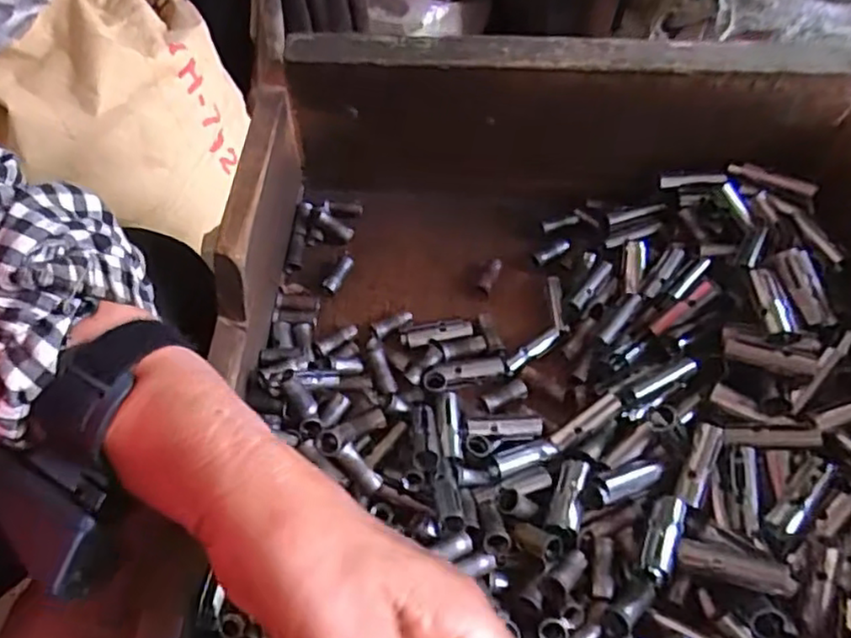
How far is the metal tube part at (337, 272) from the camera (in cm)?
40.4
